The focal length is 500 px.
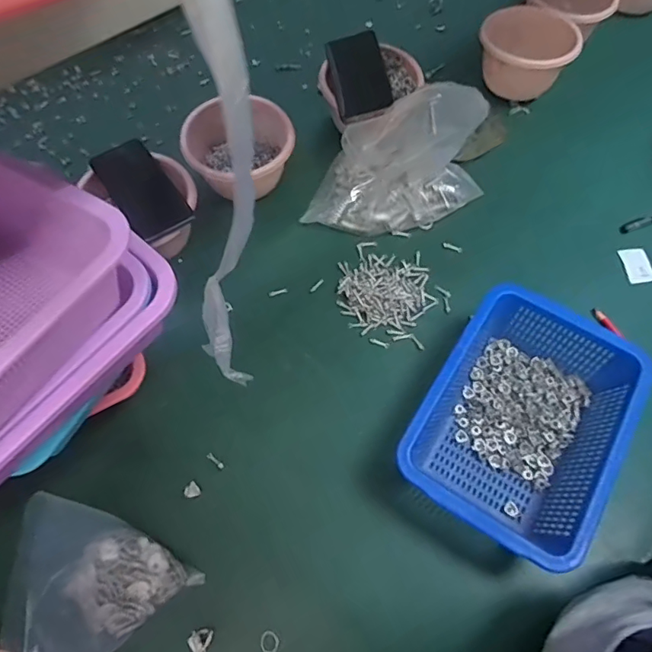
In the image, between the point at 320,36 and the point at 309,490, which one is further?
the point at 320,36

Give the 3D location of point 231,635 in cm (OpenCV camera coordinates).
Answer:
(-9.4, 31.0, 49.8)

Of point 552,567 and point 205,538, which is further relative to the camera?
point 205,538

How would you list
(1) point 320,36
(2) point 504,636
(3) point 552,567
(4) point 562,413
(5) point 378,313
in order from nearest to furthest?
(3) point 552,567 < (2) point 504,636 < (4) point 562,413 < (5) point 378,313 < (1) point 320,36

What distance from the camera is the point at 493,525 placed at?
1.548ft

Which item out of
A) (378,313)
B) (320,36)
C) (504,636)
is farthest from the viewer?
(320,36)

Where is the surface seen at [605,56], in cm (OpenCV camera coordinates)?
(39.3, -37.8, 69.7)

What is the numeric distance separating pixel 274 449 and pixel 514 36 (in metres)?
0.699

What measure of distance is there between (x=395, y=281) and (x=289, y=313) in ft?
0.492

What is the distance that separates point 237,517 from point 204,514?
0.119 feet

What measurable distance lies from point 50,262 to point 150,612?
1.137 feet

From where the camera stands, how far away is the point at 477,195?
0.712m

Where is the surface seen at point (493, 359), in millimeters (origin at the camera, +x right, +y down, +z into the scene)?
(207, 42, 616)

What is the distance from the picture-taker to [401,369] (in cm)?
62.3

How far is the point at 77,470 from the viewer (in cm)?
63.9

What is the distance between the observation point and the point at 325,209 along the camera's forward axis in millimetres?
714

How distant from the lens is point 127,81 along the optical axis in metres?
0.818

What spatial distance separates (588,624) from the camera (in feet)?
1.294

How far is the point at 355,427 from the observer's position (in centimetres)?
59.6

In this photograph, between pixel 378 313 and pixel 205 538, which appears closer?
pixel 205 538

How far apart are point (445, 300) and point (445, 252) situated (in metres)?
0.075

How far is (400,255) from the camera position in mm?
692

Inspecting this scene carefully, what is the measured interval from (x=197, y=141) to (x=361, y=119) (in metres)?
0.235
